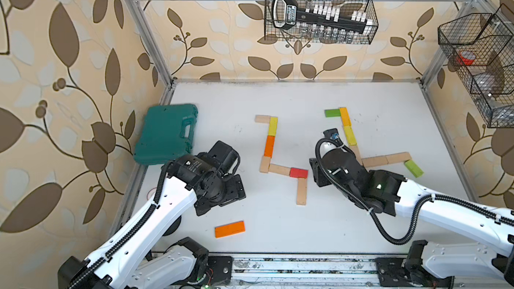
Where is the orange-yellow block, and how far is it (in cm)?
(344, 112), 110.1 cm
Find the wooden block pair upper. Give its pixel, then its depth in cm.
(276, 169), 94.5 cm
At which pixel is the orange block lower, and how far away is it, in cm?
(237, 227), 83.0 cm
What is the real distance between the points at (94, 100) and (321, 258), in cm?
80.6
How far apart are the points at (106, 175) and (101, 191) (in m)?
0.05
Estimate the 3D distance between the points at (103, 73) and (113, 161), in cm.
28.6
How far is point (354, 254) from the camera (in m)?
0.78
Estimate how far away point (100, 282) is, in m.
0.39
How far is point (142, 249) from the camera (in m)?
0.43
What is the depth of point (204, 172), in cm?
51.9
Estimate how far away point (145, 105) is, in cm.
109.6
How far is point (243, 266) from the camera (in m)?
0.76
